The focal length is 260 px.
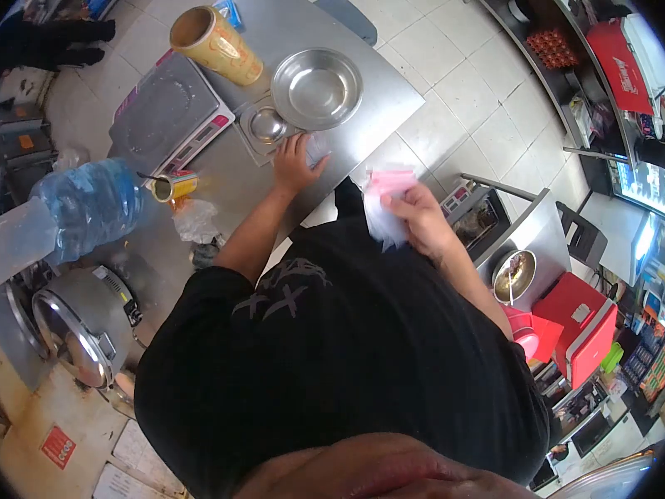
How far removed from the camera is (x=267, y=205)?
550 millimetres

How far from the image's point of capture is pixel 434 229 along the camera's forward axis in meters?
0.351

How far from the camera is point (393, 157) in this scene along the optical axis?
1394mm

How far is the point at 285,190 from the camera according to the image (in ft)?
1.903

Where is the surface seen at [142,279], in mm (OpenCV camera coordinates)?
(-751, 121, 803)

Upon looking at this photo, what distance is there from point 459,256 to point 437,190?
4.036 ft

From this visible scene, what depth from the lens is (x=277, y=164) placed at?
571mm

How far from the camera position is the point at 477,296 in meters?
0.370

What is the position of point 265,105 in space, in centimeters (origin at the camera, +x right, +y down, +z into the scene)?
(-17.9, -39.2, 60.0)

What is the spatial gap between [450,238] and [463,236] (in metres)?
1.034

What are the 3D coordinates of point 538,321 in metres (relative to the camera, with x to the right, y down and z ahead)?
(0.852, 0.300, 0.766)

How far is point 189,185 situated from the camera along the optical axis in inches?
23.49

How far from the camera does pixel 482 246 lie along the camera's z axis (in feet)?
4.310

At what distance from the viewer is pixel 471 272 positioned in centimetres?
37.3

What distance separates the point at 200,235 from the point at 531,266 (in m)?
1.192
